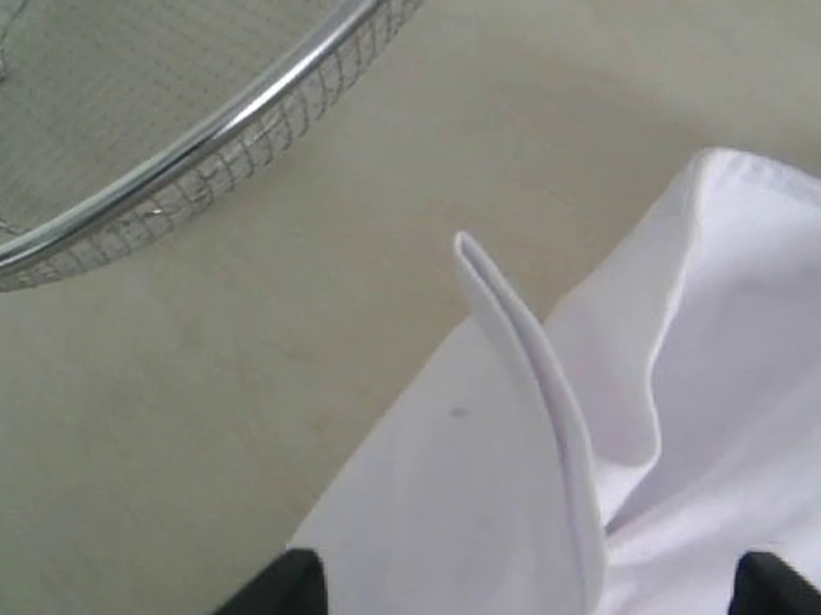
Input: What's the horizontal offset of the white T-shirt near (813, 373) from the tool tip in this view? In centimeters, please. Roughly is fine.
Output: right 7
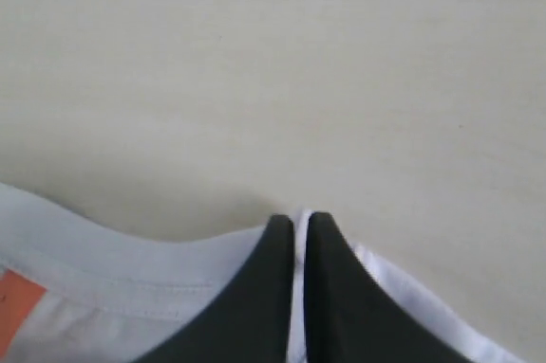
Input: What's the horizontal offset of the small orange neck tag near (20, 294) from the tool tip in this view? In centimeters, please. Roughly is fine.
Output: left 9
